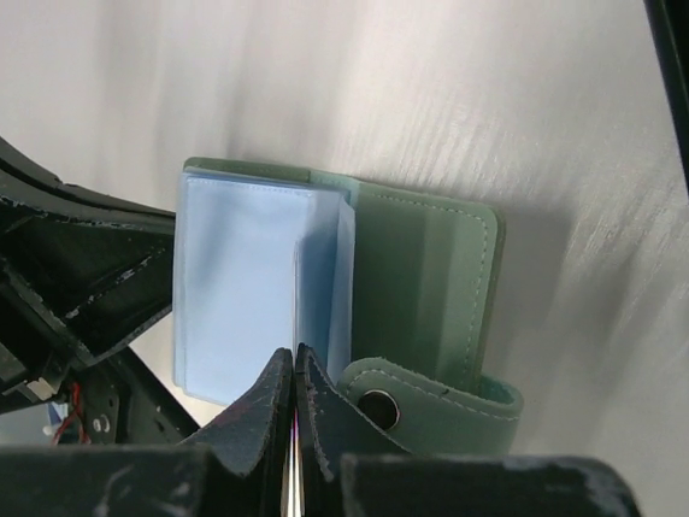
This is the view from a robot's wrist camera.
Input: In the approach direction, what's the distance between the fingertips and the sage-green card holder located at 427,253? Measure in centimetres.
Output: 2.8
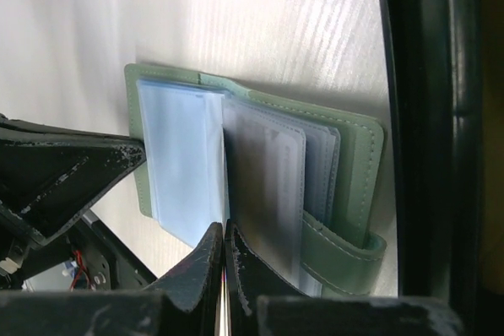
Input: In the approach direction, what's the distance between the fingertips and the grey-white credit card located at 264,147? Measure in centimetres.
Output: 1.8
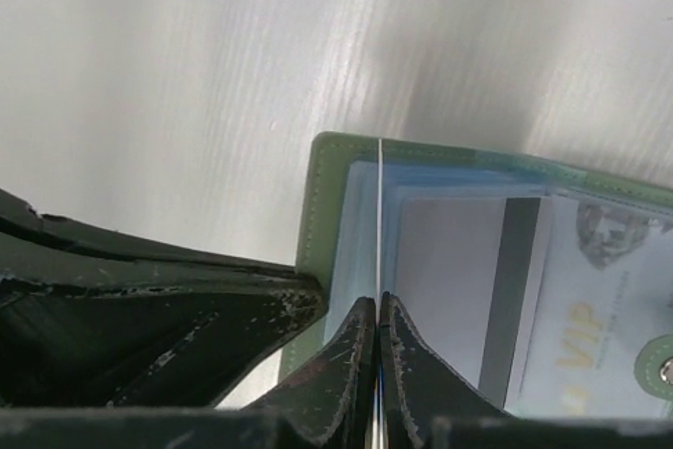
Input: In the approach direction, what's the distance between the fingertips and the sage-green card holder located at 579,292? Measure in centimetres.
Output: 2.5
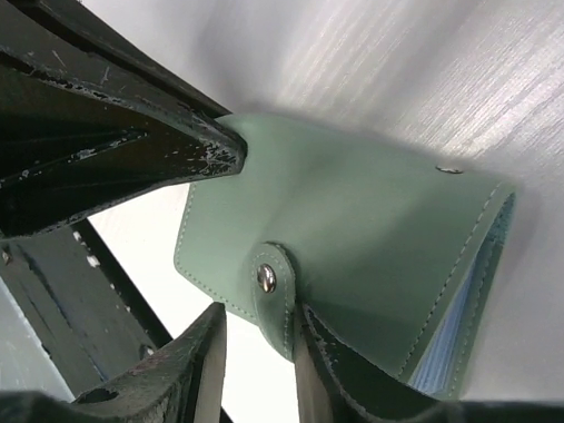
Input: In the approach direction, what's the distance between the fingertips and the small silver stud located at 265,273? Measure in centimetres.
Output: 1.0
